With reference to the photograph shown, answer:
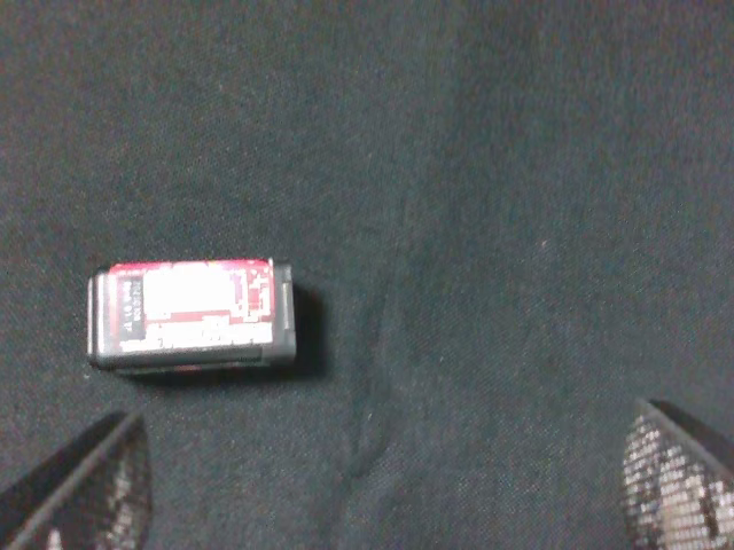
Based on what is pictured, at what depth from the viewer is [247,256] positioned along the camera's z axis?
0.323 metres

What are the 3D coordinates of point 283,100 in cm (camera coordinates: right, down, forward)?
(-3.9, -8.7, 33.4)

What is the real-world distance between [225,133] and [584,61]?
195mm

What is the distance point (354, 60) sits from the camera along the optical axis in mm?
344

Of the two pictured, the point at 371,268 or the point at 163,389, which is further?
the point at 371,268

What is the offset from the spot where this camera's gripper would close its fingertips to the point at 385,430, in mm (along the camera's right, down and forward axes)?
(5, 41, 210)

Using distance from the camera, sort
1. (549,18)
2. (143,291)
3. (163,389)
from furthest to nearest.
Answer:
(549,18) > (163,389) > (143,291)

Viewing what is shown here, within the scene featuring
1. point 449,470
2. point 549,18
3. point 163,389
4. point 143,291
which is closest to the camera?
point 143,291

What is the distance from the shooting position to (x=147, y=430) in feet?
1.010

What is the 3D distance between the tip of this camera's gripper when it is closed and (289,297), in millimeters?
169

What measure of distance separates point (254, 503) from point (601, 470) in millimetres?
173

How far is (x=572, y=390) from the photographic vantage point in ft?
1.156

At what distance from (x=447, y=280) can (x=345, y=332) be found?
2.29 inches

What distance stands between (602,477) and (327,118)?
226 millimetres

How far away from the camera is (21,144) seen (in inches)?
12.08

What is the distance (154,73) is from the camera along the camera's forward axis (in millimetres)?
322

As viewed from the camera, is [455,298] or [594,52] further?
[594,52]

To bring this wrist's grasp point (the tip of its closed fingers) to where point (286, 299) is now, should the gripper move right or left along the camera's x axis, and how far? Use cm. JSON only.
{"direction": "left", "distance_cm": 3.7}

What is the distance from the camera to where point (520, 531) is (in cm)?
33.9

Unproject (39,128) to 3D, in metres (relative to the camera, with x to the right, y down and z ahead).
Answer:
(-0.144, -0.067, 0.309)

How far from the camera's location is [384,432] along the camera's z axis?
32.9 centimetres

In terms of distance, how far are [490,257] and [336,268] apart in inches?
3.13

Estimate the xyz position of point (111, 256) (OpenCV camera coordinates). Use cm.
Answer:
(-11.3, -1.1, 31.0)

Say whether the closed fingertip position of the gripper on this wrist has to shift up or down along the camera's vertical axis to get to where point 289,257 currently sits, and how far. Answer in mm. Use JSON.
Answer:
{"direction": "up", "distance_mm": 41}

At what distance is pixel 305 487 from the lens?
1.047 ft

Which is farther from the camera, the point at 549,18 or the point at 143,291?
the point at 549,18

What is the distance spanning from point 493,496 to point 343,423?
8.3 centimetres
